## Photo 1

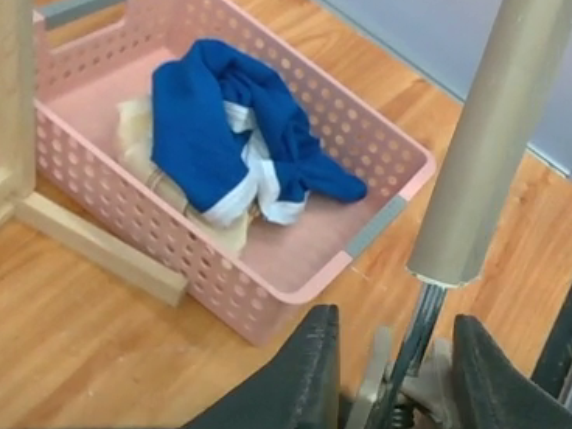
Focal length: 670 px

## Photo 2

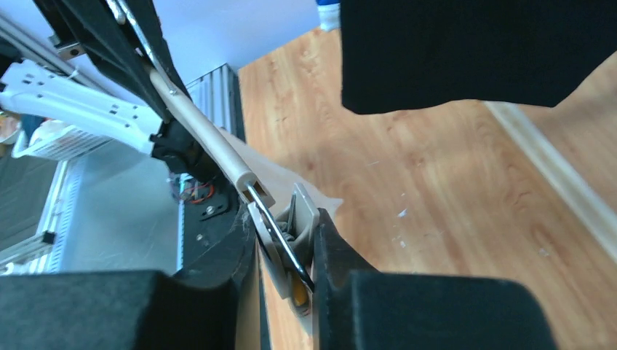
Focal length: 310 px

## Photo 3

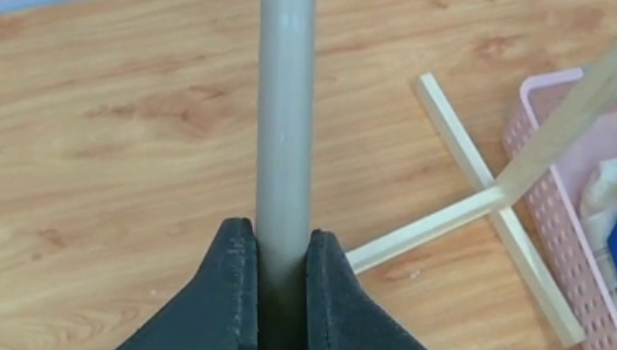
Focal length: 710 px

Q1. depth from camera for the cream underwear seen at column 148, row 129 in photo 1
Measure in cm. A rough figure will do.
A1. 52 cm.

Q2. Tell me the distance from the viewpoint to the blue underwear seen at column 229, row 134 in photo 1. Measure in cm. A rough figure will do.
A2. 48 cm.

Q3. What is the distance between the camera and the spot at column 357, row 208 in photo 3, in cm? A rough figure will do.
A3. 64 cm.

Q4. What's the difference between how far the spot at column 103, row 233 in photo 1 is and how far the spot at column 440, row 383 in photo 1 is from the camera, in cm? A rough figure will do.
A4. 38 cm.

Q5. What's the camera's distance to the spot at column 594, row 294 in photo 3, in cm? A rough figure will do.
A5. 56 cm.

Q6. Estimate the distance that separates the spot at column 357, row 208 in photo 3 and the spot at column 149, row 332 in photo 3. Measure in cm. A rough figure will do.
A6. 55 cm.

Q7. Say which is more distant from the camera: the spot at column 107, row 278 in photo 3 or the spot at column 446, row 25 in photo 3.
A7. The spot at column 446, row 25 in photo 3.

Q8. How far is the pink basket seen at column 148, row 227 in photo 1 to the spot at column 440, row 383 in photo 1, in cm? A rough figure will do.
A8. 38 cm.

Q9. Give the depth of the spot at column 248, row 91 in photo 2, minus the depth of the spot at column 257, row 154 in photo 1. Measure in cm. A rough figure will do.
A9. 16 cm.

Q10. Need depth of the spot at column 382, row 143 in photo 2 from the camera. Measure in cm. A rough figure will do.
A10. 49 cm.

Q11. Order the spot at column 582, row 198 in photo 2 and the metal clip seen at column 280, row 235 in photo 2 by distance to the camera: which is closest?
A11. The metal clip seen at column 280, row 235 in photo 2.

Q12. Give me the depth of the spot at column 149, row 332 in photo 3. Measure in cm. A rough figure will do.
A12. 9 cm.

